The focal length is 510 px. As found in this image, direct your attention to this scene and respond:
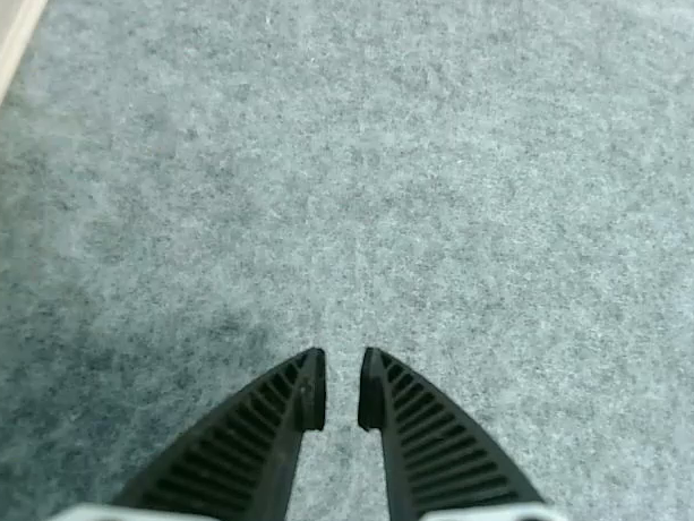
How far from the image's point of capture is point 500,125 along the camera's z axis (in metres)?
0.22

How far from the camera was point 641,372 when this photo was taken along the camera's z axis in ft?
0.61

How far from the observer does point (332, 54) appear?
21.8cm

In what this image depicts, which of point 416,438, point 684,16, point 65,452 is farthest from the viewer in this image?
point 684,16

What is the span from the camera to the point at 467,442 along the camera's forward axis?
0.308 ft

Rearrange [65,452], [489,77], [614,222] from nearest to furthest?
1. [65,452]
2. [614,222]
3. [489,77]

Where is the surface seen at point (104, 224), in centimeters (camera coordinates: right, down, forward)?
(-7.8, -1.1, 16.7)

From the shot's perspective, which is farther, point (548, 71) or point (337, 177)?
point (548, 71)

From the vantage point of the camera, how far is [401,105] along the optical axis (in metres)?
0.21

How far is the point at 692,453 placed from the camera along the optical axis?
0.18 m

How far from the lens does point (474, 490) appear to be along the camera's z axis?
0.275 ft

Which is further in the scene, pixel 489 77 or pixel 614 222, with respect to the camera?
pixel 489 77

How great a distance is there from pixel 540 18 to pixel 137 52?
195 millimetres

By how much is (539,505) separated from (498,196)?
0.15m

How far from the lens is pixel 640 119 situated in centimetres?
24.6

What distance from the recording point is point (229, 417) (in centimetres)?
9.8

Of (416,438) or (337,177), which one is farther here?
(337,177)

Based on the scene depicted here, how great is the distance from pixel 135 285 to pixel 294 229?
0.180 feet

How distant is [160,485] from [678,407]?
0.596 ft

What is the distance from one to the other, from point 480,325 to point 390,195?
0.194 feet

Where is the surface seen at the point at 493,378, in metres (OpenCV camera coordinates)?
(0.050, 0.040, 0.173)

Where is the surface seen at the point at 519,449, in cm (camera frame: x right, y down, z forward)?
(5.6, 6.1, 16.5)

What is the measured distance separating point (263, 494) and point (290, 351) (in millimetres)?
80
